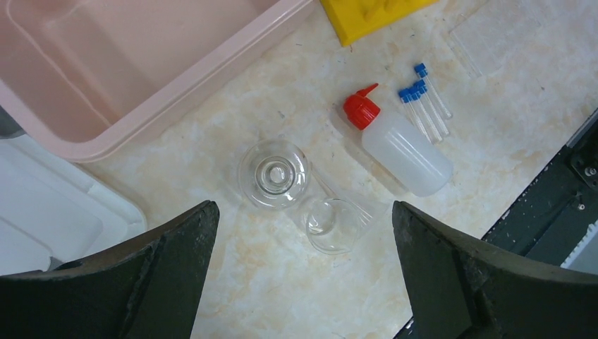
### Relative to the white tray located at [42, 219], is steering to the right a move toward or away from it?
Away from.

### Would a person facing the camera need to reach to their left to get the white tray located at [42, 219]?
No.

